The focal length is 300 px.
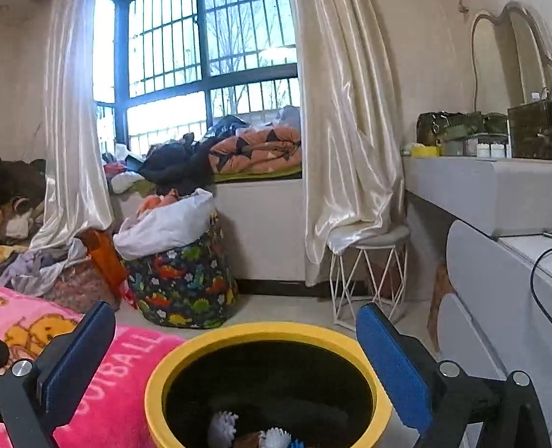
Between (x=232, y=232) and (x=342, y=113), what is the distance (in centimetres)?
84.5

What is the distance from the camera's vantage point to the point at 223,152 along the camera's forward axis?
156.8 cm

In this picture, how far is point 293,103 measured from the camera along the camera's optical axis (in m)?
2.137

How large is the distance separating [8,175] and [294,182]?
1.739 m

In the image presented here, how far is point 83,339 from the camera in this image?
0.081 m

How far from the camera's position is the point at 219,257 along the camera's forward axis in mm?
1385

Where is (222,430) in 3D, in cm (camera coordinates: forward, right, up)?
(33.5, -6.4, -28.6)

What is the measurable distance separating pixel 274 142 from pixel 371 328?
1449mm

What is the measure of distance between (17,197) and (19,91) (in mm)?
1450

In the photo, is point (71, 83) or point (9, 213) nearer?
point (9, 213)

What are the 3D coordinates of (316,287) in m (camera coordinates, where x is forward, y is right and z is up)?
(1.562, 0.222, -0.338)

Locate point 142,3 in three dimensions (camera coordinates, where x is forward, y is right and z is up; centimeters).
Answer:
(214.2, -124.0, 221.4)

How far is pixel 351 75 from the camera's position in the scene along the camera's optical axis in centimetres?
110.8

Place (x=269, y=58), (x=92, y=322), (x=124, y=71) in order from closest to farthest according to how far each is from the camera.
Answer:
(x=92, y=322), (x=269, y=58), (x=124, y=71)

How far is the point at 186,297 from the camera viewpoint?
125.0 cm

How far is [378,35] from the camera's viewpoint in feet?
3.731

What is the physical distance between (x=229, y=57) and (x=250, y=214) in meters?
1.436

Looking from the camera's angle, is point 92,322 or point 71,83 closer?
point 92,322

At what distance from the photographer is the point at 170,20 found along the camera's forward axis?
84.31 inches

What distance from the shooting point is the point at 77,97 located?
1.501 m

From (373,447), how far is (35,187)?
7.006ft

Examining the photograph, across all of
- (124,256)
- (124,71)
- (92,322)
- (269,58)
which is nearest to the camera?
(92,322)

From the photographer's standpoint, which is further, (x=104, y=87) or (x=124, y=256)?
(x=104, y=87)
